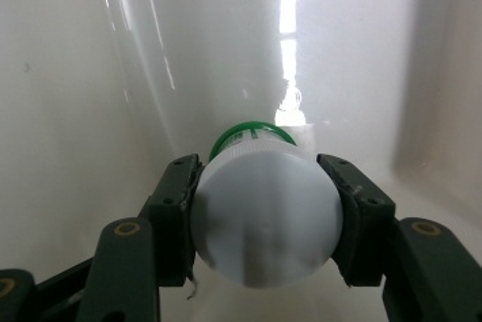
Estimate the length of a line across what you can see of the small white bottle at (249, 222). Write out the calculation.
Actual size ≈ 4.0 cm
Endpoints: (208, 264), (313, 159)
Size in pixels = √((313 − 208)² + (264 − 159)²) = 148 px
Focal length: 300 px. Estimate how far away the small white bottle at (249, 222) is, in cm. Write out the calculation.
Distance from the camera = focal length × actual size ÷ size in pixels = 300 × 4.0 ÷ 148 = 8.1 cm
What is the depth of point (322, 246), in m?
0.08
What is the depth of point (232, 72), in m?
0.14
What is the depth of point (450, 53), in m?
0.14
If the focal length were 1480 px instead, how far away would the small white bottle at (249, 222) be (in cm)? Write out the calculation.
Distance from the camera = focal length × actual size ÷ size in pixels = 1480 × 4.0 ÷ 148 = 40.0 cm
